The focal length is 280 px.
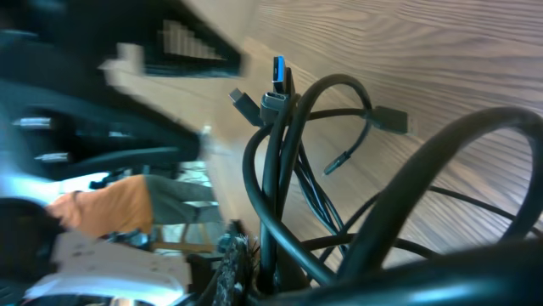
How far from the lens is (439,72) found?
0.318 meters

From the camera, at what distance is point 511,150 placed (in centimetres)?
24.9

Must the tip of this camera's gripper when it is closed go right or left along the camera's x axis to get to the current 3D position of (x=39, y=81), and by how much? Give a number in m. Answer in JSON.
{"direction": "left", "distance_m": 0.078}

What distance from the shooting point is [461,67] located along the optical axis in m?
0.298

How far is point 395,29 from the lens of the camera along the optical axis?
381mm

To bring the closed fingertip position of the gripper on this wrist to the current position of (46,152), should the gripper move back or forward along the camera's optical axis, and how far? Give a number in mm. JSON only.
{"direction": "forward", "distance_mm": 24}

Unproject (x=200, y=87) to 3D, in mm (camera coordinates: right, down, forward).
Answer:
(-221, -205, 889)

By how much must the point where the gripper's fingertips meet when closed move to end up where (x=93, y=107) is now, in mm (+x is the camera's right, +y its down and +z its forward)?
(-64, -51, 6)

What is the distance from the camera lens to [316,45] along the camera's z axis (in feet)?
1.728

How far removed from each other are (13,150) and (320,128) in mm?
410

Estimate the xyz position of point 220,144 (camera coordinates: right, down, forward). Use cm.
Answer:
(-14.8, -2.0, 83.9)

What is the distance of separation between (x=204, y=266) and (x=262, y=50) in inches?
21.03

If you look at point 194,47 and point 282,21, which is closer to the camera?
point 194,47

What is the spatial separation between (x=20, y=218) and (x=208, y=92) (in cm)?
67.6

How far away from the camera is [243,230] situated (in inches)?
24.62

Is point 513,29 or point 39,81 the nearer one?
point 39,81

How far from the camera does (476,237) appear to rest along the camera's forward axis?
0.848ft

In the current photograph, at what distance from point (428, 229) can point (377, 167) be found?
0.098m

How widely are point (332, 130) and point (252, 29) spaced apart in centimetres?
50.4

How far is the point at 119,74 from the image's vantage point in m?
0.785

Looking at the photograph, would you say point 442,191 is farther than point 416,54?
No

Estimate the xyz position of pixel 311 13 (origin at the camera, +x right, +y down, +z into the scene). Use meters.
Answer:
(0.088, -0.283, 0.562)

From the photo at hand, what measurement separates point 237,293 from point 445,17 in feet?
1.285

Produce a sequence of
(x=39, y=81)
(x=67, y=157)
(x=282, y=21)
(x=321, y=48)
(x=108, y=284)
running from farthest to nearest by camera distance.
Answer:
(x=282, y=21)
(x=321, y=48)
(x=108, y=284)
(x=67, y=157)
(x=39, y=81)

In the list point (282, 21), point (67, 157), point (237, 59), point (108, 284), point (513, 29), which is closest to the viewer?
point (67, 157)

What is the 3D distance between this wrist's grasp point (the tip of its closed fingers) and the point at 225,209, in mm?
651

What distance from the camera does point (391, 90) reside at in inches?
14.45
